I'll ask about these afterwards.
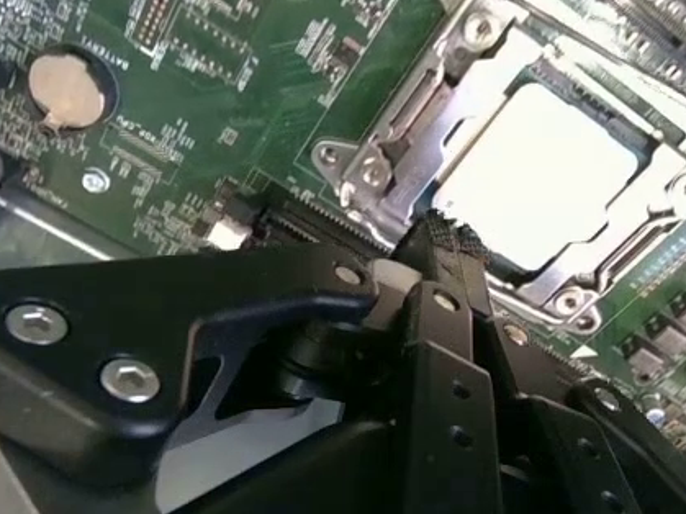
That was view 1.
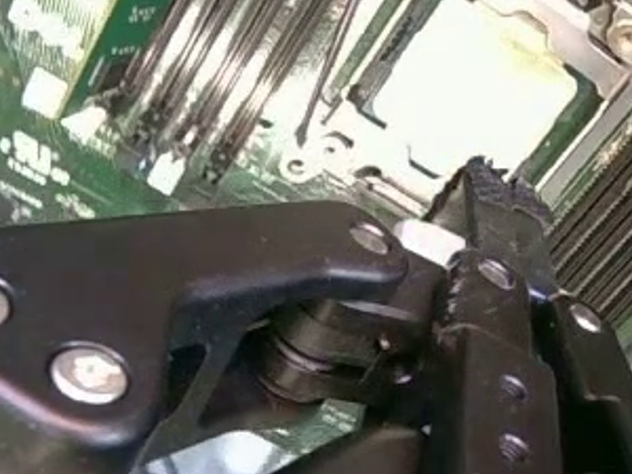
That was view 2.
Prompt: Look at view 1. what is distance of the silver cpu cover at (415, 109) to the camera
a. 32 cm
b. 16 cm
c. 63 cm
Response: b.

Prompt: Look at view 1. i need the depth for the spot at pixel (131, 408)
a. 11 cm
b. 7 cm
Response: b.

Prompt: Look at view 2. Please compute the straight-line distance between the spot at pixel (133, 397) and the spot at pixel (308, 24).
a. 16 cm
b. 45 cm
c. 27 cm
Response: a.

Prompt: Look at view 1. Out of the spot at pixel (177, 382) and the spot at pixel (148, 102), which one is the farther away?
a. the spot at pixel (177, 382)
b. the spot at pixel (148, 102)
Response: b.

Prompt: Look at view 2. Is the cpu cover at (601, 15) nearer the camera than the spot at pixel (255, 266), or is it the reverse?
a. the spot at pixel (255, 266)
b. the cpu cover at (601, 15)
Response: a.

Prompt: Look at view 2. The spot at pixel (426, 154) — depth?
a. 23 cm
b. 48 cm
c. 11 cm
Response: a.

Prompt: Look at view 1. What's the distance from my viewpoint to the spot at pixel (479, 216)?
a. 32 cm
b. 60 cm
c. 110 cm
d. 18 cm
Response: d.

